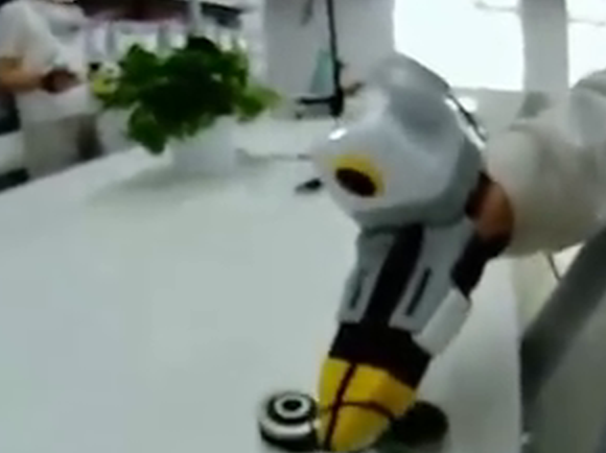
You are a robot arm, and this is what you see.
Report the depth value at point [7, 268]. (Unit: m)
about 0.503 metres

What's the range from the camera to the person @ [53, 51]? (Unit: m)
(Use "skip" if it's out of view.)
about 1.329 metres

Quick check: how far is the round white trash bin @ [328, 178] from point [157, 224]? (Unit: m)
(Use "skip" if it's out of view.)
skip

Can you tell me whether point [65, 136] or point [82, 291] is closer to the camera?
point [82, 291]

